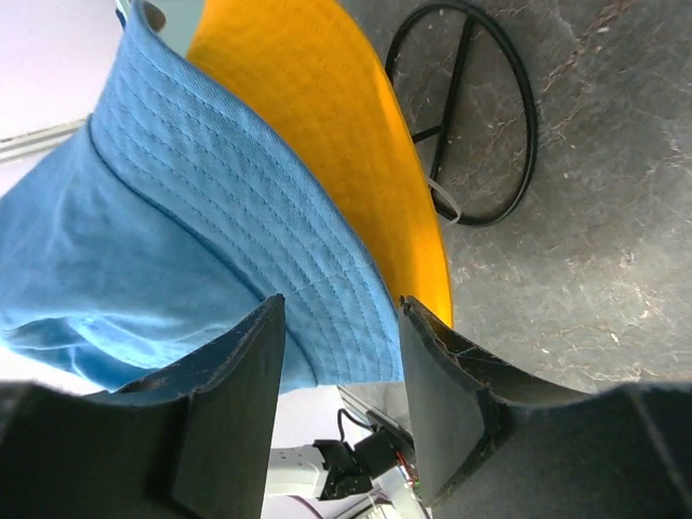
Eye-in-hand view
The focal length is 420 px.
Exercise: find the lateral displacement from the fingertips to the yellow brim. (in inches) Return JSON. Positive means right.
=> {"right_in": -0.7}
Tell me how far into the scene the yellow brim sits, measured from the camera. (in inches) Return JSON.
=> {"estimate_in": 6.7}
